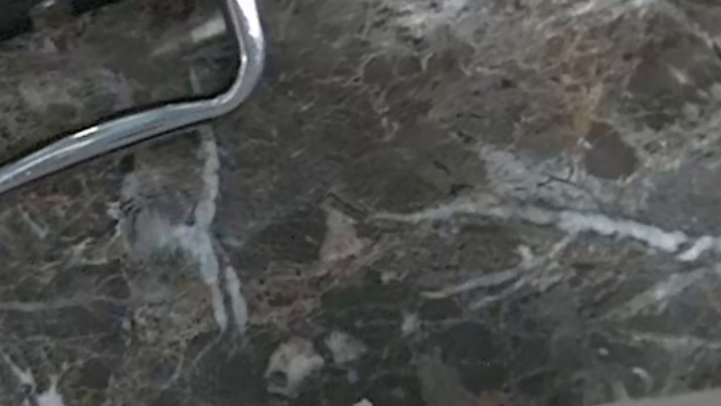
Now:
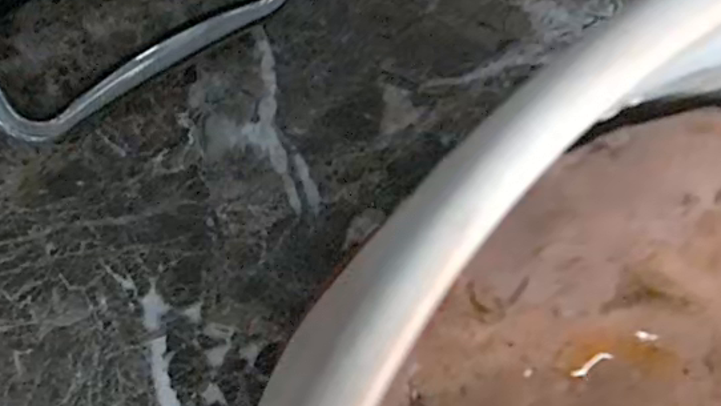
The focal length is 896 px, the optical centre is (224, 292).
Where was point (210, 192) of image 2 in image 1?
[131, 292]
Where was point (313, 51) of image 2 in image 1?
[261, 160]
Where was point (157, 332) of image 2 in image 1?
out of view
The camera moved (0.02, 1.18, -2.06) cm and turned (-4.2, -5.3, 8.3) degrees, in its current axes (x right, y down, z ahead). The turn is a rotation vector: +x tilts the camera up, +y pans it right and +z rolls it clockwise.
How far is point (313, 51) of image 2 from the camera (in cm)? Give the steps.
Match in image 1: (261, 160)
Lens distortion: small, but non-square pixels can throw off triangulation
Depth by eye ~ 26.7 cm
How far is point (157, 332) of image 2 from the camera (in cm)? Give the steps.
Match in image 1: out of view, so can't triangulate
Depth by eye ~ 26.1 cm
